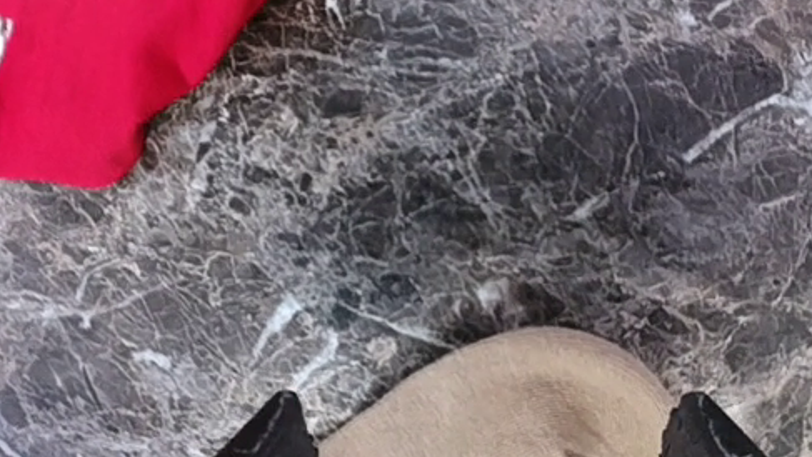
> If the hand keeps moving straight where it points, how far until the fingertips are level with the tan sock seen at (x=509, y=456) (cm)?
3.2cm.
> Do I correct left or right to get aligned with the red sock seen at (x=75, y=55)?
Left.
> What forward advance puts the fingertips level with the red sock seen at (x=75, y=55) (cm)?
10.1cm.
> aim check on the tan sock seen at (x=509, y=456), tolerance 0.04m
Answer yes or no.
No.
